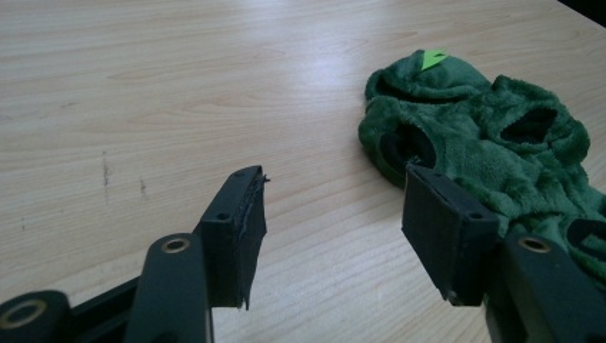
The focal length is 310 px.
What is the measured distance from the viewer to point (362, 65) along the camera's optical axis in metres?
0.313

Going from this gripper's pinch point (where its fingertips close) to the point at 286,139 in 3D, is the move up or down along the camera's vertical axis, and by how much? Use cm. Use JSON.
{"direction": "up", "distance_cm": 3.2}

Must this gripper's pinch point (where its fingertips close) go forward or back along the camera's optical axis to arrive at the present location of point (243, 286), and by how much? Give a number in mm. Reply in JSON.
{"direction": "back", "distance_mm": 38}

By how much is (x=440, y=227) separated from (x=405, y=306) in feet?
0.388

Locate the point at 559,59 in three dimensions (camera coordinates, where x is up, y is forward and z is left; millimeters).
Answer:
(137, 373, -311)

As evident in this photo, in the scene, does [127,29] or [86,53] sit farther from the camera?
[127,29]

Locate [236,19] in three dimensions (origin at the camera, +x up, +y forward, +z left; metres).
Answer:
(0.165, 0.333, 0.072)

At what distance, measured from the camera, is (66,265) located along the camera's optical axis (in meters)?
0.167

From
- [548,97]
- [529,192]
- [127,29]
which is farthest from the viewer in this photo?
[127,29]

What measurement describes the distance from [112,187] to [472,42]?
1.331ft

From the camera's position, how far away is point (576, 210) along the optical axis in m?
0.203

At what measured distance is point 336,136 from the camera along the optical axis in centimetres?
24.9

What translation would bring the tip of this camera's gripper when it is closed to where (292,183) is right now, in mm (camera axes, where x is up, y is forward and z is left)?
(-1, 103, 17)

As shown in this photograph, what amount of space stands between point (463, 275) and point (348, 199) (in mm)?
141

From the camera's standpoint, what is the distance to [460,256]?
0.072 metres

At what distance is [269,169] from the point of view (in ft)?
0.726

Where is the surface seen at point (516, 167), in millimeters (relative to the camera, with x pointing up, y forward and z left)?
(3, 210, -146)

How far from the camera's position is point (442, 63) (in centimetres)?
27.7

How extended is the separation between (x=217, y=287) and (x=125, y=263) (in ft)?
0.418

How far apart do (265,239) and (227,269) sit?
0.119 m

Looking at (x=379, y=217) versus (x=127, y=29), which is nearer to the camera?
(x=379, y=217)

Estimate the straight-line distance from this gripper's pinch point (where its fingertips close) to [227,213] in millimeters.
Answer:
49

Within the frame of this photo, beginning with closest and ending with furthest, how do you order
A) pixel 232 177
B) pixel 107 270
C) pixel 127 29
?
pixel 232 177
pixel 107 270
pixel 127 29

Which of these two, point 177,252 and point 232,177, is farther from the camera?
point 232,177

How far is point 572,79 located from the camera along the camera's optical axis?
34.9 cm

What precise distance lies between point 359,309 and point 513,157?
152mm

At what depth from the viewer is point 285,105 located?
263mm
